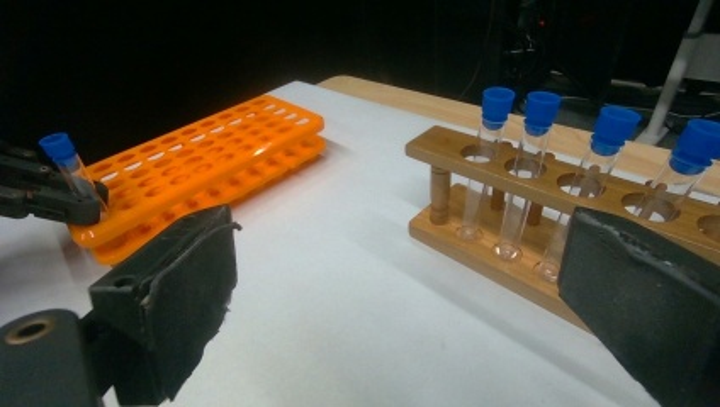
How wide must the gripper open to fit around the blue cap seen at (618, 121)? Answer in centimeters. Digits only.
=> 1.5
